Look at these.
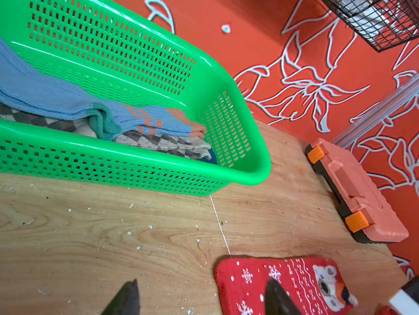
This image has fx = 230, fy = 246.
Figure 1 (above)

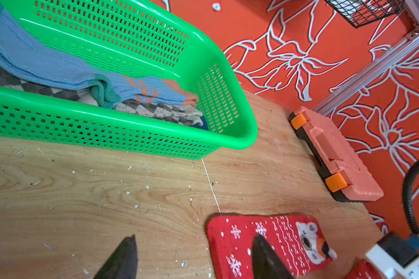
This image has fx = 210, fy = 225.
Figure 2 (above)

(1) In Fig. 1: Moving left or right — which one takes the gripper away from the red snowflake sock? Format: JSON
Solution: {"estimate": "left"}
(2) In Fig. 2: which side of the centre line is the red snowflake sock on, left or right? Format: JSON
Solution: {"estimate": "right"}
